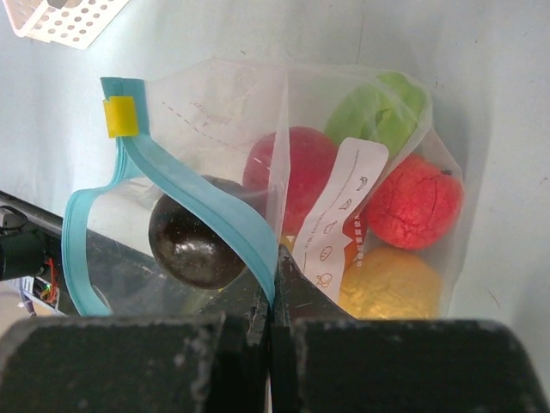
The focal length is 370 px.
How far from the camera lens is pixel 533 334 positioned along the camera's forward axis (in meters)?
0.267

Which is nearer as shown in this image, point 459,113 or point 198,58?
point 459,113

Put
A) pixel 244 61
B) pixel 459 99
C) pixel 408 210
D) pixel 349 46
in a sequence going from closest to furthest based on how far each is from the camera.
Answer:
pixel 408 210
pixel 459 99
pixel 349 46
pixel 244 61

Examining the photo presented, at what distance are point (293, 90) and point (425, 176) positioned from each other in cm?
15.1

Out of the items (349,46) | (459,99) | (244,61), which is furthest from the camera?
(244,61)

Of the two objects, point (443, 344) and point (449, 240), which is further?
point (449, 240)

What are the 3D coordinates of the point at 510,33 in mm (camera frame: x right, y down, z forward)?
(170, -125, 266)

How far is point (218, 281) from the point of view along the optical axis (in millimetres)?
189

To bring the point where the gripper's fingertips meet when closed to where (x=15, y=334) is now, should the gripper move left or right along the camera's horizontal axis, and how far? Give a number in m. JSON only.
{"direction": "left", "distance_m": 0.024}

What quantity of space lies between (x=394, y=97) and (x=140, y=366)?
0.967 ft

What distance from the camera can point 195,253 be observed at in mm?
189

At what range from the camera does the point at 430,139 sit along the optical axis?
0.954 feet

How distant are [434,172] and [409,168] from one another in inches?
0.65

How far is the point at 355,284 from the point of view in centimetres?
26.0

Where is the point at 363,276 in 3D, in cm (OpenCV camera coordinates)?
(6.3, 4.9, 26.0)

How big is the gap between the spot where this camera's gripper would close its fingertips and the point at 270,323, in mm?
73

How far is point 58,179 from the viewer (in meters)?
0.524

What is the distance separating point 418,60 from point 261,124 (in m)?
0.146

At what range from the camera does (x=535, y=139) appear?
0.261m

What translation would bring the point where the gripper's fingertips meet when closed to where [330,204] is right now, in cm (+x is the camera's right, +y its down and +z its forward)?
(3.2, -1.9, 5.8)

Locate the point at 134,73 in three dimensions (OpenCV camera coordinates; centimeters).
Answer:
(-16.9, -16.0, 44.3)

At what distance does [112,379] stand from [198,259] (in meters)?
0.160

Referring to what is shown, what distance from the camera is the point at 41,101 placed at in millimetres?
535

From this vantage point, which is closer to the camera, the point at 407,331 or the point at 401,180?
the point at 407,331

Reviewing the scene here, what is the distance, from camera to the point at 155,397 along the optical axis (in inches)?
1.19

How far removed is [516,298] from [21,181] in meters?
0.654

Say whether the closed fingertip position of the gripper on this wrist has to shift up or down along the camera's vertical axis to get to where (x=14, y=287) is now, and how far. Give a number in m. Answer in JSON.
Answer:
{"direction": "down", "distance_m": 0.113}
